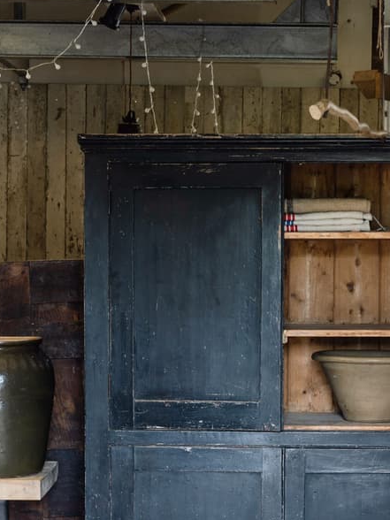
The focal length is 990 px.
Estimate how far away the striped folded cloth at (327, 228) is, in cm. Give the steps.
Edges: (283, 228), (370, 226)
True size: about 32.4 cm
Size in the image = sqrt((370 - 283)^2 + (228 - 226)^2) = 87 px
Distance = focal length * true size / size in the image = 990 * 32.4 / 87 = 368.7 cm
